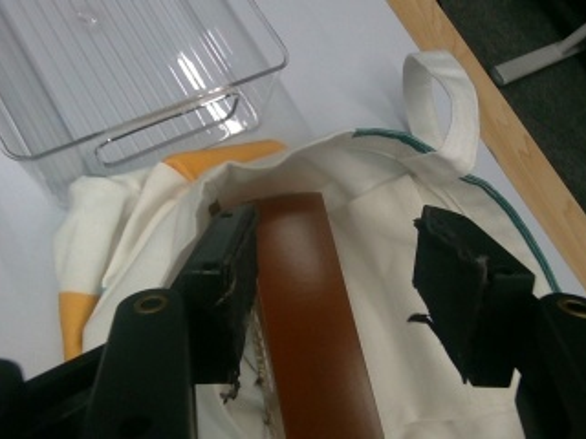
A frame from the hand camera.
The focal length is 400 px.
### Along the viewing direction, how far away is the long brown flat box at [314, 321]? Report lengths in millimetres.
Estimated at 204 millimetres.

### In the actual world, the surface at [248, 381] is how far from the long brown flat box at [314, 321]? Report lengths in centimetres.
I'd say 6.4 centimetres.

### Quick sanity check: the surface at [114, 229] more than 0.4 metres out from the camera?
nope

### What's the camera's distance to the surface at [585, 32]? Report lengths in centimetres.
130.7 centimetres or so.

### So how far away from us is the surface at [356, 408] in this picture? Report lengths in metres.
Approximately 0.195 metres.

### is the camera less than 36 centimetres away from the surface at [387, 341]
yep

